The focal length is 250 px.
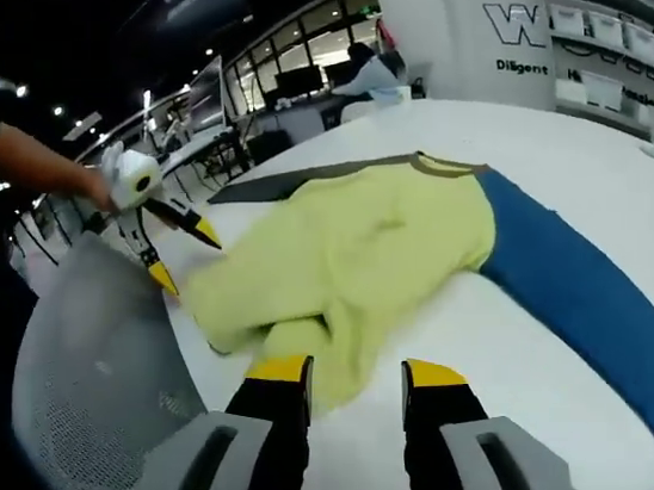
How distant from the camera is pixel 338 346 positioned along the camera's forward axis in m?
0.184

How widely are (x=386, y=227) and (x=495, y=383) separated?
0.203 m

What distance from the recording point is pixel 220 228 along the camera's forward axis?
423 mm

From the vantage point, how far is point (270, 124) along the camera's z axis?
2.554 m

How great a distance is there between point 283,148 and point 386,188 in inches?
97.77

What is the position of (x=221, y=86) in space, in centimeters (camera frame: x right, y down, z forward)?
(-32.1, -45.7, 58.5)

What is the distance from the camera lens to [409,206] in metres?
0.294

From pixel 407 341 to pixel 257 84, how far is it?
20.094 ft

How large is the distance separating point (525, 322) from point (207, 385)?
0.274m

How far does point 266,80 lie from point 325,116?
12.227 ft

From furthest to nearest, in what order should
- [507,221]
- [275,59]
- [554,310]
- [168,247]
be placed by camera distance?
1. [275,59]
2. [168,247]
3. [507,221]
4. [554,310]

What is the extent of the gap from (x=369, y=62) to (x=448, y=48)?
33.62 inches

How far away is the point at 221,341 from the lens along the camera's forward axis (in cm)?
22.0

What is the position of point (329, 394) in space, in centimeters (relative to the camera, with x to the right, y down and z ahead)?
(0.0, 10.4, 15.5)

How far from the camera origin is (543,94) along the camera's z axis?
1.360 m

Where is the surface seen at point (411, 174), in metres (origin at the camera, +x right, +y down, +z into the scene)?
(0.130, -0.111, 0.368)

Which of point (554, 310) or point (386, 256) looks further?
point (386, 256)

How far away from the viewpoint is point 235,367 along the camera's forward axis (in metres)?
0.195

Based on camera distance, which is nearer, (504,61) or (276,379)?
(276,379)

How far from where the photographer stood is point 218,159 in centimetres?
393.2

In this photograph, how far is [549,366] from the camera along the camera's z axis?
10.8 cm

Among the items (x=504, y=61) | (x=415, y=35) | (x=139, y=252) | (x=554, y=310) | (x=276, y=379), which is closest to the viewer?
(x=276, y=379)

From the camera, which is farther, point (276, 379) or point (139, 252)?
point (139, 252)
